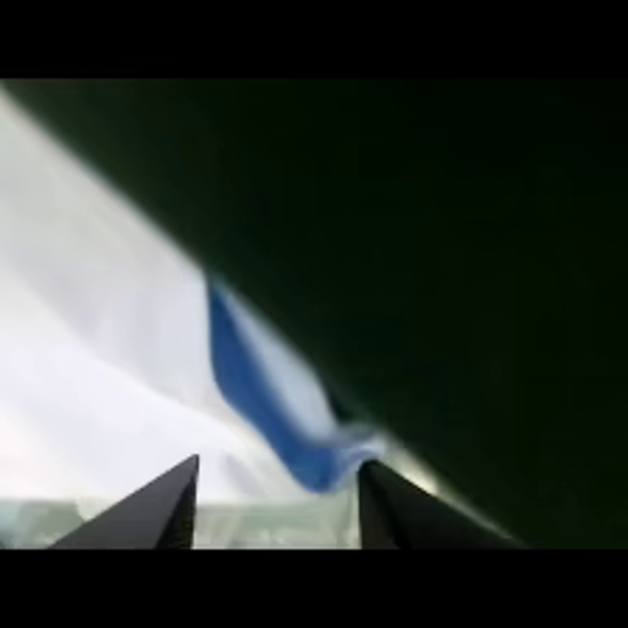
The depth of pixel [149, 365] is 9.5 inches.
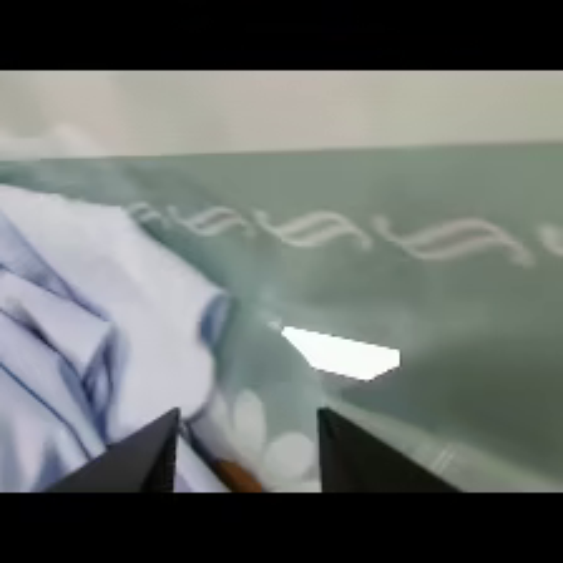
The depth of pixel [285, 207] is 5.9 inches.
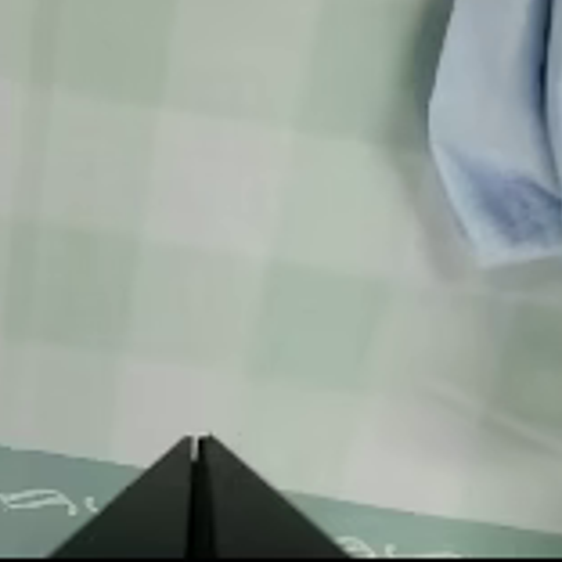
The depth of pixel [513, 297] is 10.9 inches.
